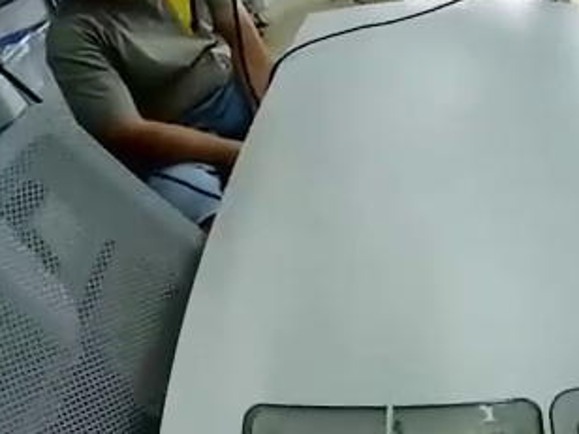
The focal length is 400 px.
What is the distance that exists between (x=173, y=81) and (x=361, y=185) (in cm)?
70.2

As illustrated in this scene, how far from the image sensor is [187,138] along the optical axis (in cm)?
80.9

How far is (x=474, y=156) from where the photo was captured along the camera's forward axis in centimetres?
27.3

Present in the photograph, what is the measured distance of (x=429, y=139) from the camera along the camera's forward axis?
30.0 cm

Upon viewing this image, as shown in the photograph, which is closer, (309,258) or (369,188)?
(309,258)

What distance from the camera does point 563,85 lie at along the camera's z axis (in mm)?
314

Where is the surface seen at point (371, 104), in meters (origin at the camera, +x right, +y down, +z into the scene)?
(0.073, -0.108, 0.359)

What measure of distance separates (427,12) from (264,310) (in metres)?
0.508

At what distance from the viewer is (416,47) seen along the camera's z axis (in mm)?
429

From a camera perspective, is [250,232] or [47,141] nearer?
[47,141]

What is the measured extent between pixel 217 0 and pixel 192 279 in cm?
83.6

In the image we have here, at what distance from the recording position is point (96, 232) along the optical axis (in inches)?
9.77

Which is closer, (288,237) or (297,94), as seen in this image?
(288,237)

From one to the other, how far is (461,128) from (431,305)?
17.0 cm

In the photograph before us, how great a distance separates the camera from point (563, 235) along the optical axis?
20.5cm

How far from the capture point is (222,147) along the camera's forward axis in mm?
832

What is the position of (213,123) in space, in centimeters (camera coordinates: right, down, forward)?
(-19.3, -23.3, 95.6)

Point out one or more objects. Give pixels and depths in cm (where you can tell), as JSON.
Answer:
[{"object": "seated person", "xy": [138, 53], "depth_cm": 73.8}, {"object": "grey mesh chair", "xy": [27, 382]}, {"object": "thin divider", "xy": [386, 423]}]
